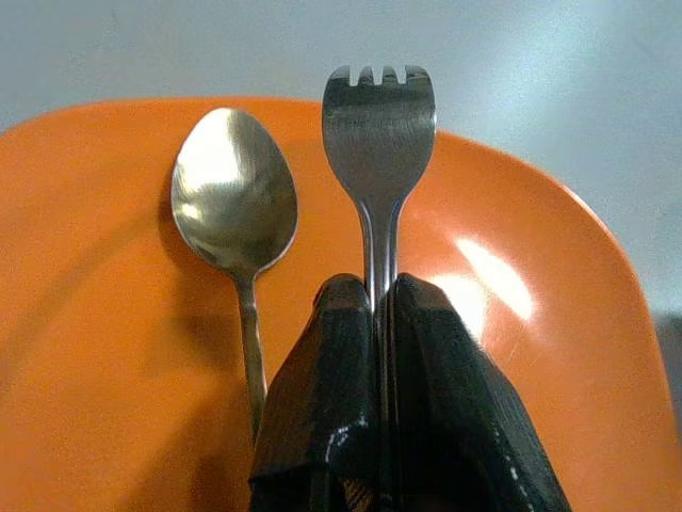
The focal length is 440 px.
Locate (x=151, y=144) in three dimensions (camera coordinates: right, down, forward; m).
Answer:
(-0.061, -0.036, 0.132)

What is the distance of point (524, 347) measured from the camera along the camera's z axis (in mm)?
135

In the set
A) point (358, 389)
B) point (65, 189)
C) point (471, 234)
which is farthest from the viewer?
point (471, 234)

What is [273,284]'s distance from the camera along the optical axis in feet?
0.407

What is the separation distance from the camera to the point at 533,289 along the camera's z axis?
0.143 m

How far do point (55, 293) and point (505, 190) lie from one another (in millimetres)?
145

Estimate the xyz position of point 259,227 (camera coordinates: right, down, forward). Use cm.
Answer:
(-2.6, -0.9, 12.6)

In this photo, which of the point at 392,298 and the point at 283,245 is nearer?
the point at 392,298

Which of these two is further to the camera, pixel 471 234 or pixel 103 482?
pixel 471 234

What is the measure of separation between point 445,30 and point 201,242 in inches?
6.94

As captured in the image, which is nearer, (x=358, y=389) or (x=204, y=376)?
(x=358, y=389)

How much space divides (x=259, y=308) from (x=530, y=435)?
0.079 m

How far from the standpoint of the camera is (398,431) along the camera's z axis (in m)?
0.072

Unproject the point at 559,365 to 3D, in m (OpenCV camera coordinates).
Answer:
(0.067, 0.033, 0.134)

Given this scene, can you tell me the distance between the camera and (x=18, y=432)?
95mm

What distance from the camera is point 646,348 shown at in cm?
13.9

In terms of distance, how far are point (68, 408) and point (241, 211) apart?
6.6 cm

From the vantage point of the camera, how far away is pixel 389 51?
0.658 feet

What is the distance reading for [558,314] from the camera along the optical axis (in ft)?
0.461

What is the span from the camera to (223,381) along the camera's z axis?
11.1 centimetres

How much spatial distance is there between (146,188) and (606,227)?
16.5cm

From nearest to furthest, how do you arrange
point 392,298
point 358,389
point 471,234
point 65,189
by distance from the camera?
point 358,389 → point 392,298 → point 65,189 → point 471,234

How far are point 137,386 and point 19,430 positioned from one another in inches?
1.00
